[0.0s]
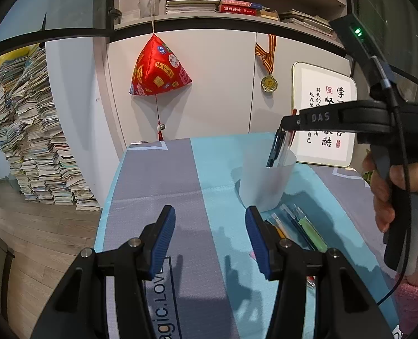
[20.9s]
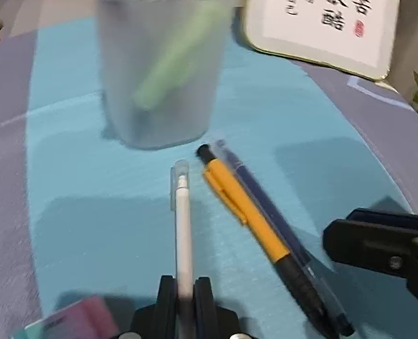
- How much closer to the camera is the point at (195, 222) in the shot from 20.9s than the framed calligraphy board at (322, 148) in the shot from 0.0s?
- 19.3 centimetres.
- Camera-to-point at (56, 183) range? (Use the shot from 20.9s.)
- About 14.8 centimetres.
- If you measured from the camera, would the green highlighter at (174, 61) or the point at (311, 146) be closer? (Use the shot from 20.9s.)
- The green highlighter at (174, 61).
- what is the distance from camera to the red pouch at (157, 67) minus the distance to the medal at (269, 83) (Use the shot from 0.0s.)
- About -18.4 centimetres.
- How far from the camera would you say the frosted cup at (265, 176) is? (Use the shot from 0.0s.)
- About 21.1 centimetres.
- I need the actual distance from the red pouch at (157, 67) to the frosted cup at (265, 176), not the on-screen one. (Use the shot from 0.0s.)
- About 37.5 centimetres.
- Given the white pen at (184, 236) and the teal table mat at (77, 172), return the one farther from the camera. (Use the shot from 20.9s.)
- The teal table mat.
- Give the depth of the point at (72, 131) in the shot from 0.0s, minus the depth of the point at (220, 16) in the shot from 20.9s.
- 38.1 centimetres.
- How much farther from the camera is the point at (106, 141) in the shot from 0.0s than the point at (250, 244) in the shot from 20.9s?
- 42.0 centimetres.
